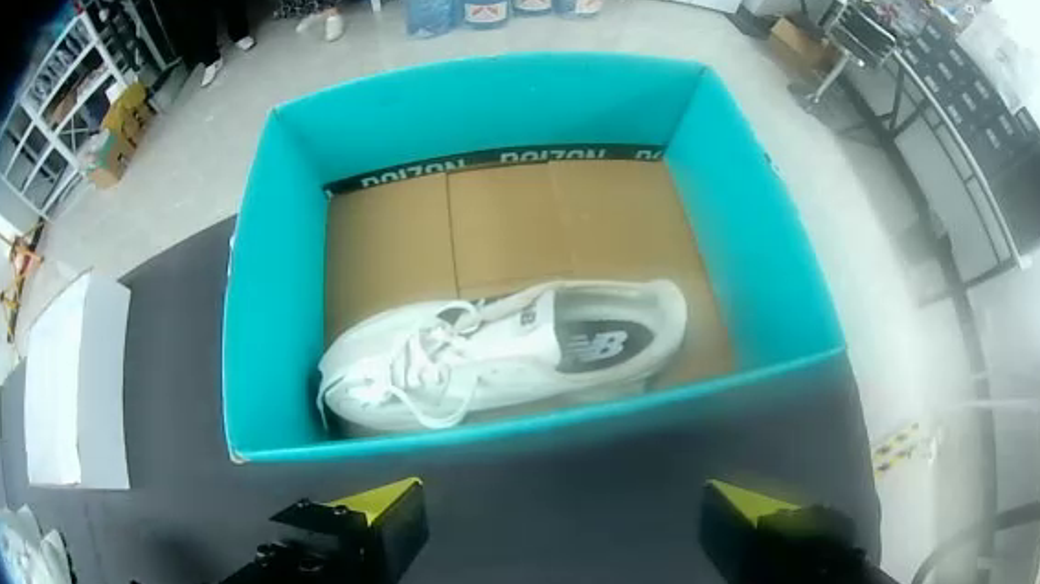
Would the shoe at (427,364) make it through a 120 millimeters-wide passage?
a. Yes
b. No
a
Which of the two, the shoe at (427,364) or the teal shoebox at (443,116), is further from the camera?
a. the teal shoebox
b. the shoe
a
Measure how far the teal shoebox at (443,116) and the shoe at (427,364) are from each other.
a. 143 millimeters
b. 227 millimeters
b
